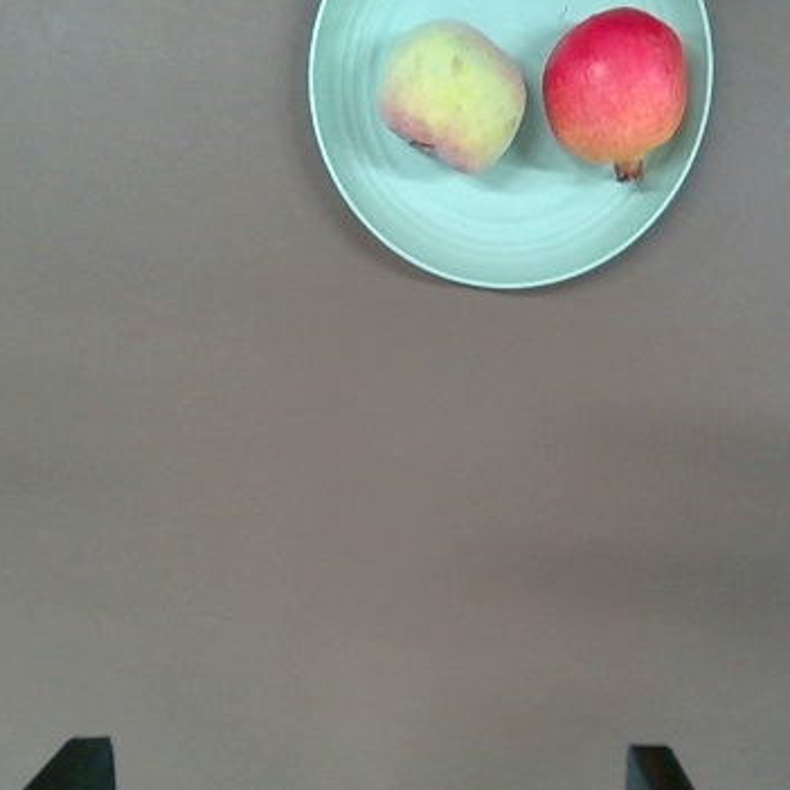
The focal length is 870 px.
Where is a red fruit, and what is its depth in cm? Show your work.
Pixel: (617, 82)
Endpoints: (551, 51), (680, 122)
Size in the image = sqrt((680 - 551)^2 + (122 - 51)^2) = 147 px
Physical size ≈ 7.7 cm
Depth = focal length * physical size / size in the image = 870 * 7.7 / 147 = 45.6 cm
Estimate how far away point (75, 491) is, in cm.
58.5
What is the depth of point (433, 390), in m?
0.563
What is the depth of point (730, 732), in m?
0.638
